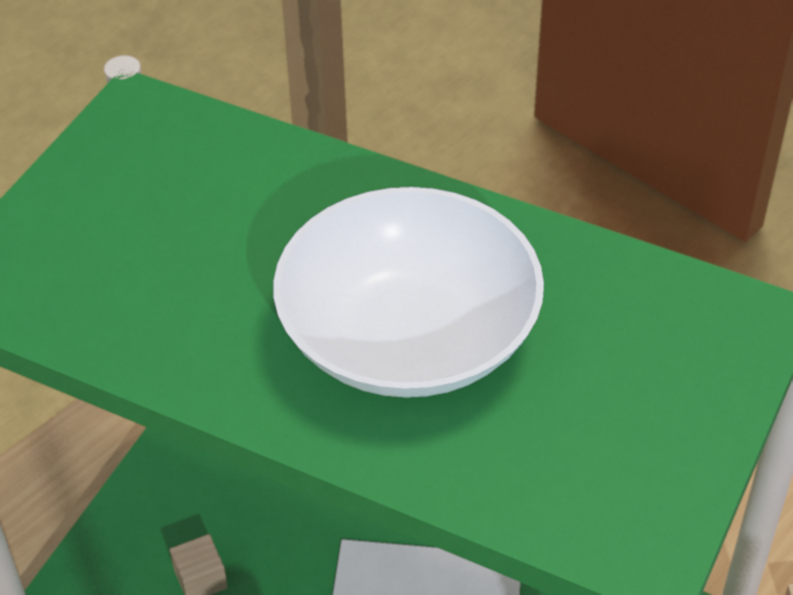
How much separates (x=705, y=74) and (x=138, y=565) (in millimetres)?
1310

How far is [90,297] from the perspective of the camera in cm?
74.1

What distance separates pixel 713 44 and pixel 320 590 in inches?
49.61

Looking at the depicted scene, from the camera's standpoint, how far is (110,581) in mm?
951

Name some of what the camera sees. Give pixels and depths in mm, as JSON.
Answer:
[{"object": "cube", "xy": [198, 567], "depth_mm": 928}]

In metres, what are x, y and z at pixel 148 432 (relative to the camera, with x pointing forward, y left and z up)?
(1.025, 0.161, -0.088)

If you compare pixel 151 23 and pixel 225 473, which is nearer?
pixel 225 473

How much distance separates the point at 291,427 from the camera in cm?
68.9

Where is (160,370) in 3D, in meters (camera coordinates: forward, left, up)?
(0.711, 0.106, -0.033)

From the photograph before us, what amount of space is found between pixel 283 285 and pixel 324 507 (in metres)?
0.314

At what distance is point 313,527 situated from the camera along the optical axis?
38.39 inches

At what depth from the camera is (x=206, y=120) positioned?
2.694 ft

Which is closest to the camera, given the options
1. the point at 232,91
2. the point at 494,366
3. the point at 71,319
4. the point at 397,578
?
the point at 494,366

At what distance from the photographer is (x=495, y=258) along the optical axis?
72.8cm

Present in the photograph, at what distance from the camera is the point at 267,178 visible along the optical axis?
792mm

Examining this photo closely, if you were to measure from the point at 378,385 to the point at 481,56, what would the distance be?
6.080 feet

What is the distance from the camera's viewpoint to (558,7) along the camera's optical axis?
2182 mm

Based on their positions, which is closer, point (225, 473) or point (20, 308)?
point (20, 308)
